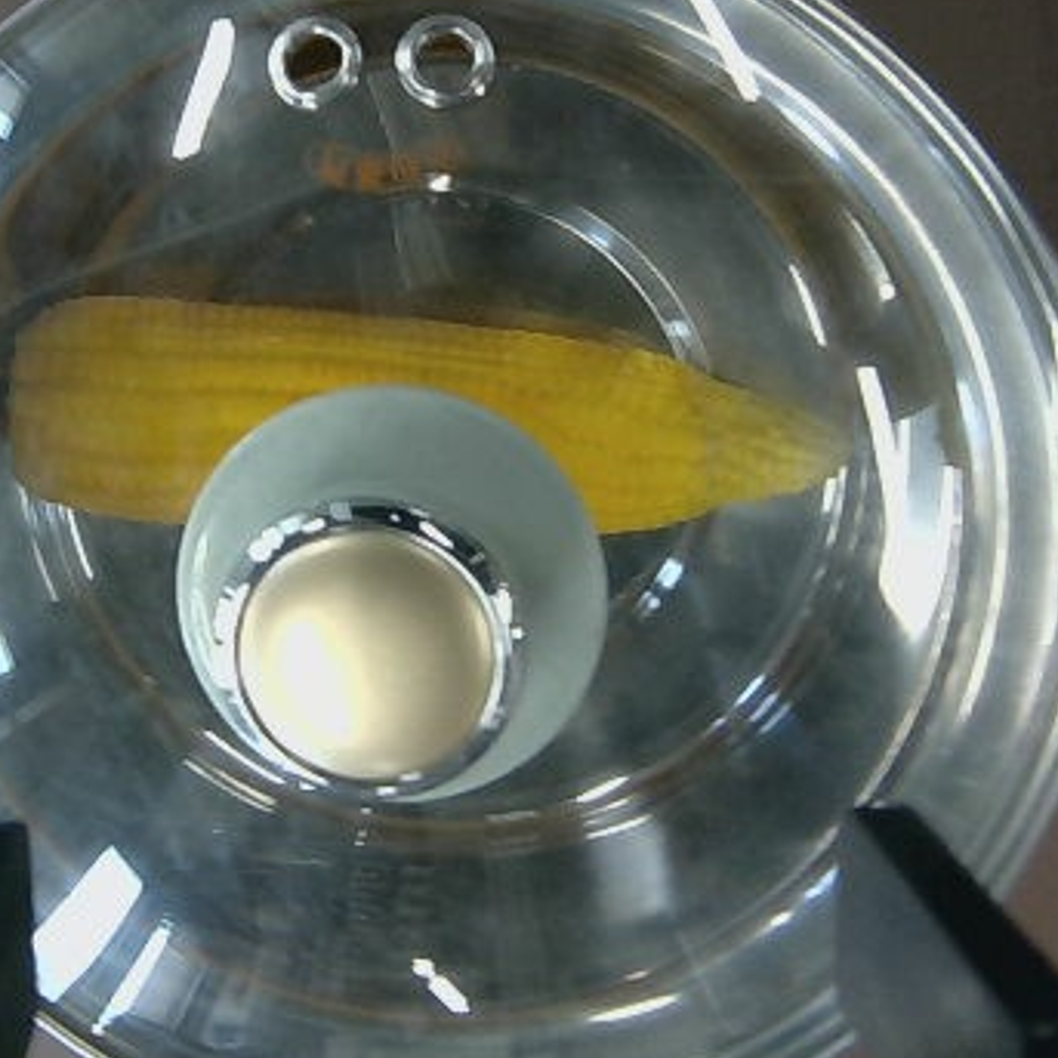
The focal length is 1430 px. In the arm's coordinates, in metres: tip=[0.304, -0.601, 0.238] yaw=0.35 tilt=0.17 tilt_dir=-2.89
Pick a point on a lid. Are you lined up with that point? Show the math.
Lid: at (384, 775)
Where the gripper would land: (454, 723)
Offset right in the image ~ -0.010 m
Offset up in the image ~ -0.008 m
Image right, in the arm's axes = (cos(yaw), sin(yaw)) = (cos(0.35), sin(0.35)) = (0.939, 0.343)
Image up, in the arm's axes = (-sin(yaw), cos(yaw)) = (-0.343, 0.939)
Move = offset right * image right + offset up * image up = -0.010 * (0.939, 0.343) + (-0.008) * (-0.343, 0.939) = (-0.007, -0.011) m
Goal = tip + move = (0.304, -0.601) + (-0.007, -0.011) = (0.297, -0.612) m
Distance to move = sqrt((-0.007)**2 + (-0.011)**2) = 0.013 m
Lined up (within 0.02 m)? 0.013 < 0.02, so yes
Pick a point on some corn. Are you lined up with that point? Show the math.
Corn: at (137, 390)
Where the gripper would land: (454, 723)
Offset right in the image ~ -0.076 m
Offset up in the image ~ 0.035 m
Image right, in the arm's axes = (cos(yaw), sin(yaw)) = (cos(0.35), sin(0.35)) = (0.939, 0.343)
Image up, in the arm's axes = (-sin(yaw), cos(yaw)) = (-0.343, 0.939)
Move = offset right * image right + offset up * image up = -0.076 * (0.939, 0.343) + 0.035 * (-0.343, 0.939) = (-0.083, 0.007) m
Goal = tip + move = (0.304, -0.601) + (-0.083, 0.007) = (0.221, -0.594) m
Distance to move = sqrt((-0.083)**2 + 0.007**2) = 0.083 m
Lined up (within 0.02 m)? 0.083 >= 0.02, so no
